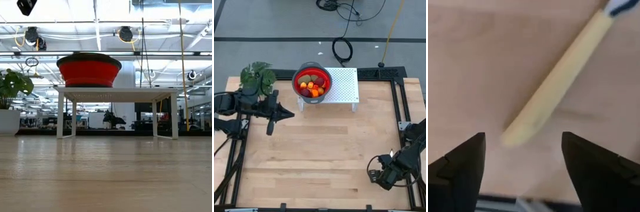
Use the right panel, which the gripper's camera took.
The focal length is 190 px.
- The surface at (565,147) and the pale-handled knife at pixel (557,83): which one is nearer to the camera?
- It looks like the surface at (565,147) is nearer.
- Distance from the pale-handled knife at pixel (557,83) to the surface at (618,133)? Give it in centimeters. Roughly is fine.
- Straight line: 7 centimeters.
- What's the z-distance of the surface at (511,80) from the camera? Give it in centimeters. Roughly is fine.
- 13 centimeters, roughly.
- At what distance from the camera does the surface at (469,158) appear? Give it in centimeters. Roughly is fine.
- Maybe 7 centimeters.
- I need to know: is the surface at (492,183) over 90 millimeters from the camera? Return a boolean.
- True
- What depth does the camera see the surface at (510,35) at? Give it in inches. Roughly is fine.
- Roughly 4 inches from the viewpoint.
